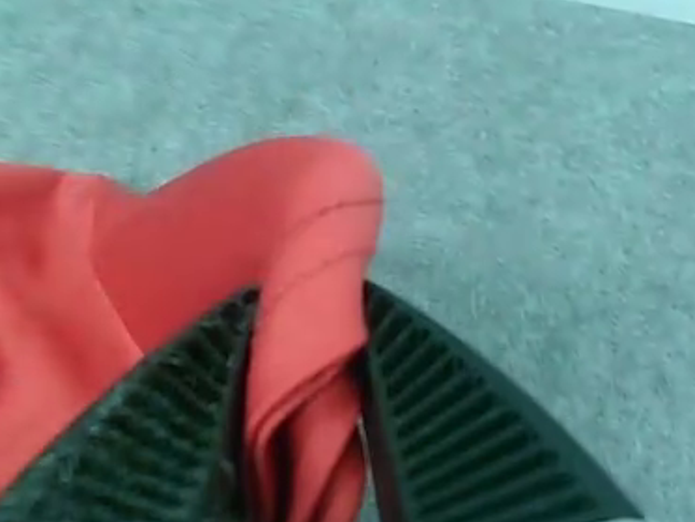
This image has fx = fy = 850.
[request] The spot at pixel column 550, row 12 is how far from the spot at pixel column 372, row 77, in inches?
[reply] Best guess: 4.4 in.
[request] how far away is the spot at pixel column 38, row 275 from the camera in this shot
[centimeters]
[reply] Somewhere near 25.8 cm.
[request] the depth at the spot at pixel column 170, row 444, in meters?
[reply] Maybe 0.100 m.
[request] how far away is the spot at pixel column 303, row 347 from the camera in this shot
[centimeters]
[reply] The depth is 12.1 cm.
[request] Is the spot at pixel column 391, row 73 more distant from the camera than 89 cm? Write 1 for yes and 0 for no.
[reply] 0
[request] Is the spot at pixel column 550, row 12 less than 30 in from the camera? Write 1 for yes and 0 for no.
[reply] 1
